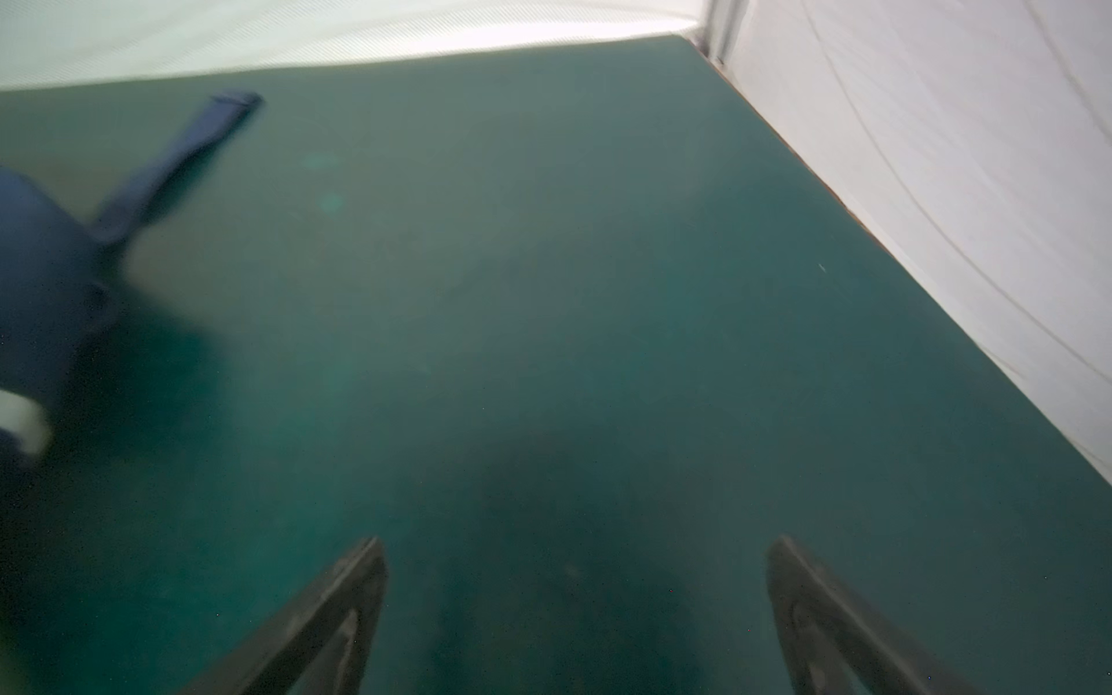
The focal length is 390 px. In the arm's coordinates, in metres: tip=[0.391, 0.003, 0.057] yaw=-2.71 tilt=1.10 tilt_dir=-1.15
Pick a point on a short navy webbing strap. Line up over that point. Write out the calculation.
Short navy webbing strap: pixel (125, 208)
Going straight down, the gripper lands at: (559, 583)
Offset right in the picture: about -0.247 m
Offset up in the picture: about 0.172 m
Picture right, in the arm's axes = (cos(yaw), sin(yaw)) = (cos(-2.71), sin(-2.71)) = (-0.908, -0.418)
Picture up, in the arm's axes = (-sin(yaw), cos(yaw)) = (0.418, -0.908)
Move = offset right * picture right + offset up * picture up = -0.247 * (-0.908, -0.418) + 0.172 * (0.418, -0.908) = (0.296, -0.053) m
Target = tip + move = (0.391, 0.003) + (0.296, -0.053) = (0.687, -0.050) m
Distance to move = sqrt(0.296^2 + (-0.053)^2) = 0.301 m
Lined up before the move (within 0.02 m)? 0.301 >= 0.02, so no
